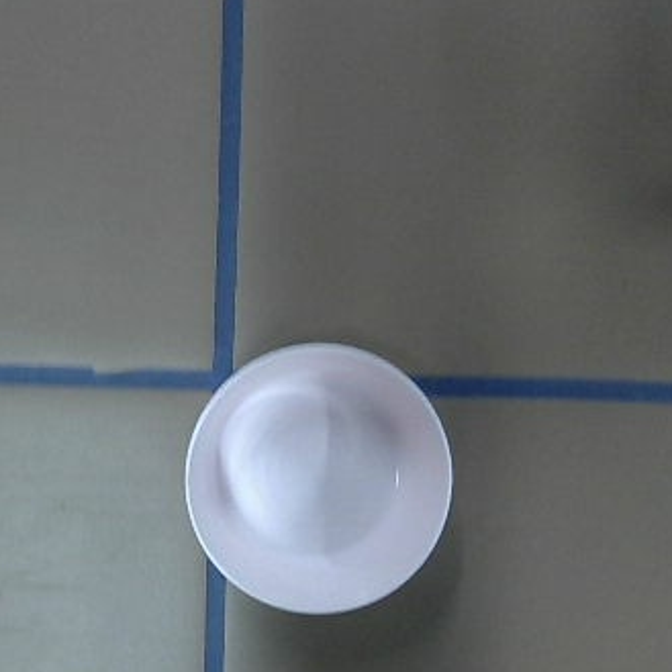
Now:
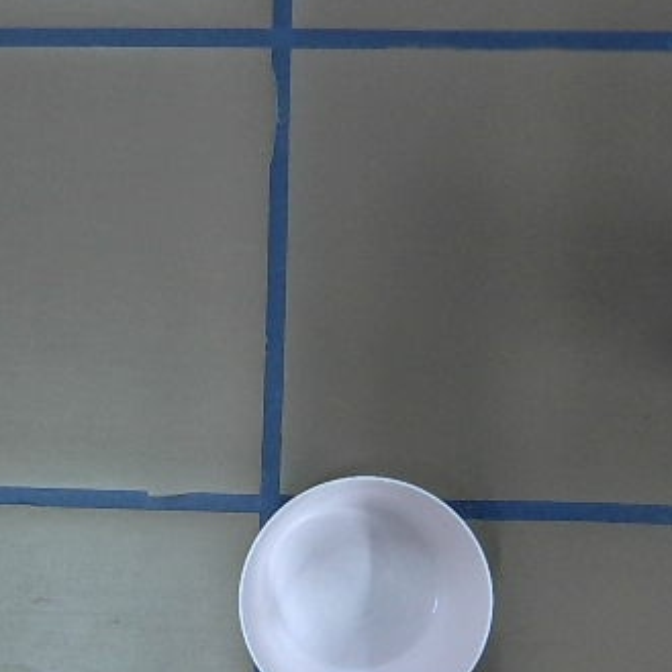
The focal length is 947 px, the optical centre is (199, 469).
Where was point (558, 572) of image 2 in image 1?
[526, 453]
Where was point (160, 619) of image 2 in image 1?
[108, 506]
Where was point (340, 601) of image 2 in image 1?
[296, 485]
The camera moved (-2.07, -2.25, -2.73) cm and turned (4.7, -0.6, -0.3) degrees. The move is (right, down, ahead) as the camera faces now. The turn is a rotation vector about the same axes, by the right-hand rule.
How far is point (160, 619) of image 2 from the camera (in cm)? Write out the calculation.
In image 1: (108, 506)
Lens distortion: small
Corrected for the turn = (108, 506) rotated by (-4.7, 0.6, 0.3) degrees = (117, 584)
Shift in x = 117 - 160 = -43 px
Pixels from centre = 117 - 199 = -82 px
Depth = (focal length * move right - pixels from centre * move ahead) / shift = (947 * (-2.07) - (-82) * (-2.73)) / (-43) = (-1960.29 - 223.86) / (-43) = -2184.15 / (-43) = 50.8 cm
